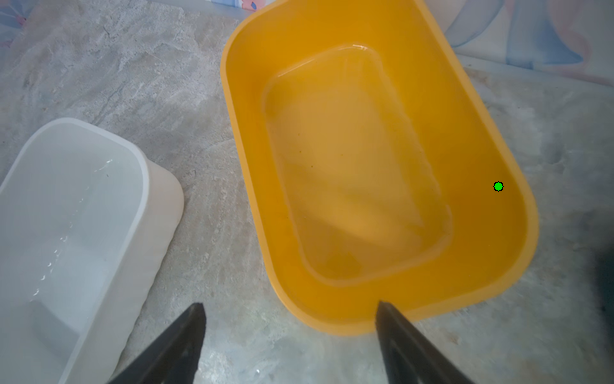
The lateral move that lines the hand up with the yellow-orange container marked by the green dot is 5.2in to the right.
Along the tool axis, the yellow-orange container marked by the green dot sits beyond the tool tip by 2.4in.
